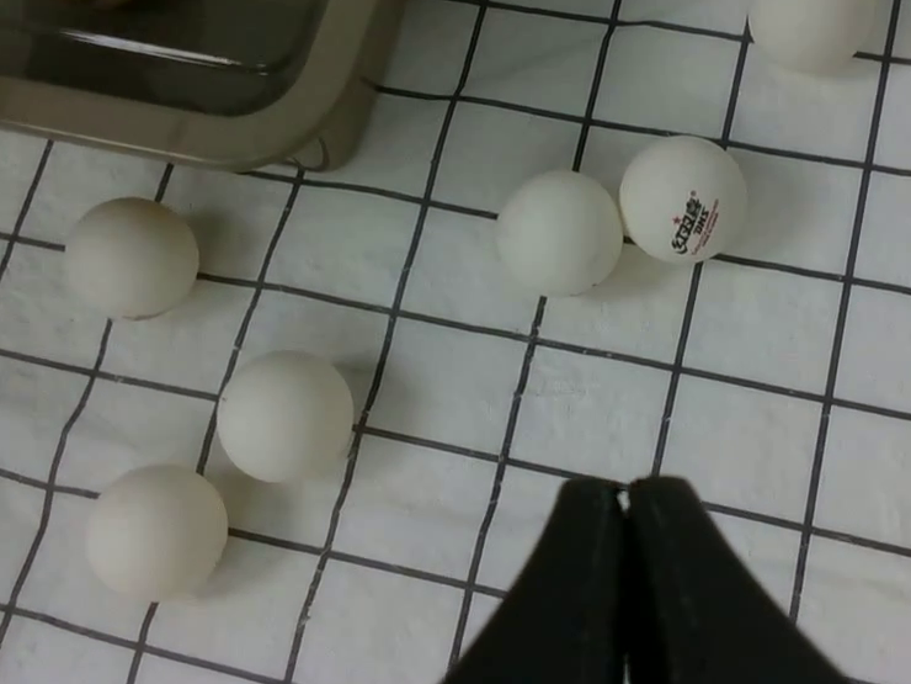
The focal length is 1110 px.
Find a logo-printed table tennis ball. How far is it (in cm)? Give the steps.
Location: (685, 186)
Opposite edges: (619, 200), (746, 200)
Size in the image = 746 − 619 = 127 px
Actual size ≈ 3.8 cm
Depth = focal length × actual size ÷ size in the image = 1110 × 3.8 ÷ 127 = 33.2 cm
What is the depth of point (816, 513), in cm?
33.5
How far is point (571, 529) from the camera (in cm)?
10.2
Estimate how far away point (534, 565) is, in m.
0.096
